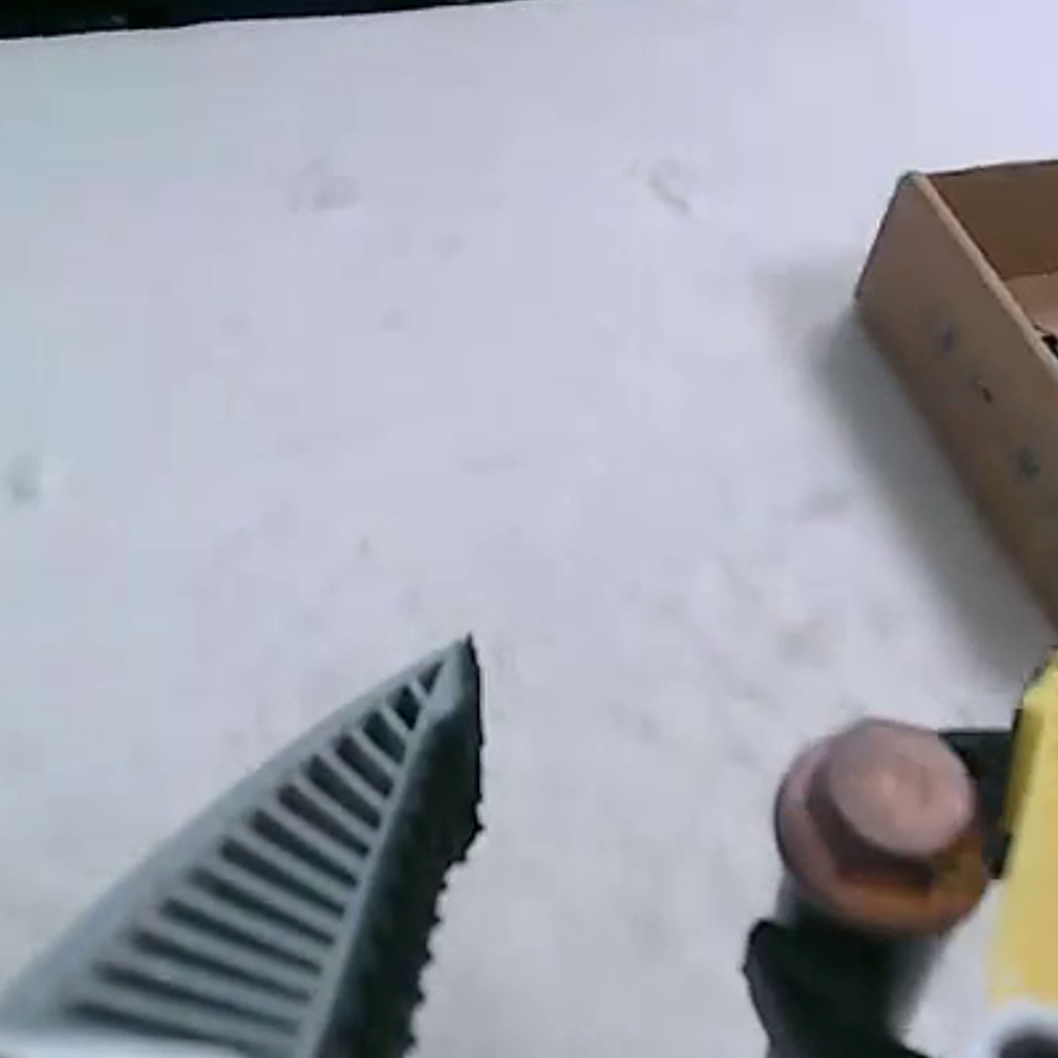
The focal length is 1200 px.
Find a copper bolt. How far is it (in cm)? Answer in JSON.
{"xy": [878, 816], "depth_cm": 11.5}
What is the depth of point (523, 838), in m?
0.264
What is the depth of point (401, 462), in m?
0.330
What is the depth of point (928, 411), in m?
0.354
